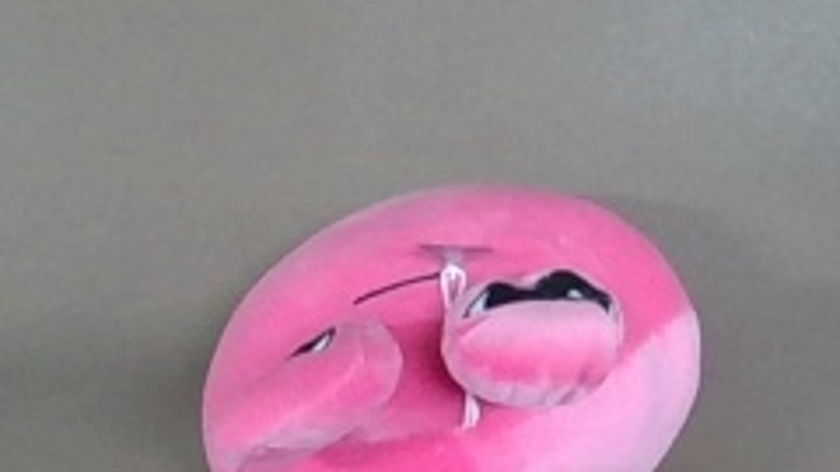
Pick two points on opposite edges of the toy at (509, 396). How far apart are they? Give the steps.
Physical size ≈ 16.4 cm
Edge pixels: (220, 344), (681, 428)
Size in the image = √((681 - 220)² + (428 - 344)²) = 469 px
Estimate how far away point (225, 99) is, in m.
0.57
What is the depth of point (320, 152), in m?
0.57
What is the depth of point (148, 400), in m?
0.59
